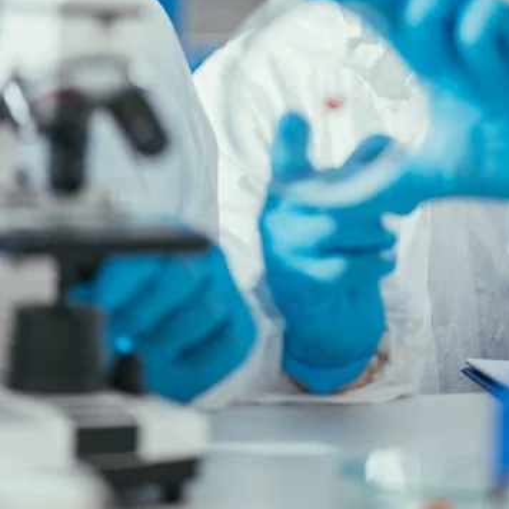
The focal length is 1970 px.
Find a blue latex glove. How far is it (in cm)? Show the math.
Pixel: (323, 269)
Edges: (300, 117), (338, 389)
Size in pixels = √((338 - 300)² + (389 - 117)²) = 275 px
True size ≈ 17.6 cm
Depth = focal length · true size / size in pixels = 1970 · 17.6 / 275 = 126.1 cm
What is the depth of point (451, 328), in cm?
160.0
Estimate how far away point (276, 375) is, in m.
1.362
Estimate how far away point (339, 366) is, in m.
1.333
